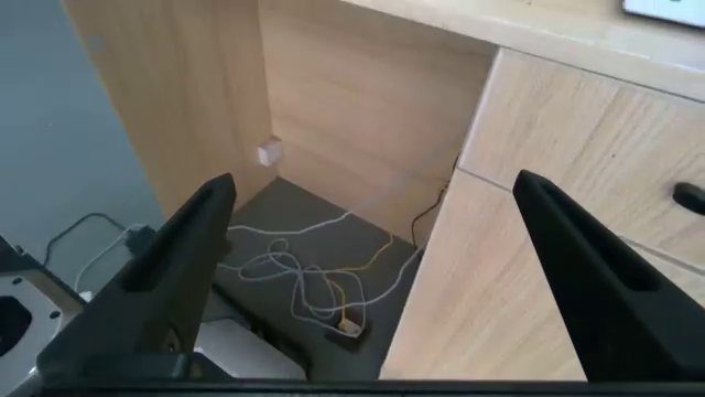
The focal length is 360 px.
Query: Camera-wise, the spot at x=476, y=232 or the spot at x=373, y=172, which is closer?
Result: spot at x=476, y=232
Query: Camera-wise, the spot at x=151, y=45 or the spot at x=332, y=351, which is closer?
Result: spot at x=151, y=45
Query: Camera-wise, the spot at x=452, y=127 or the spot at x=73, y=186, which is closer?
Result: spot at x=452, y=127
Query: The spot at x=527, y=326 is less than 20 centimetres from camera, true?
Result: No.
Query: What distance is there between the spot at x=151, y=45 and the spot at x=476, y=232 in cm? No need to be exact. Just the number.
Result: 84
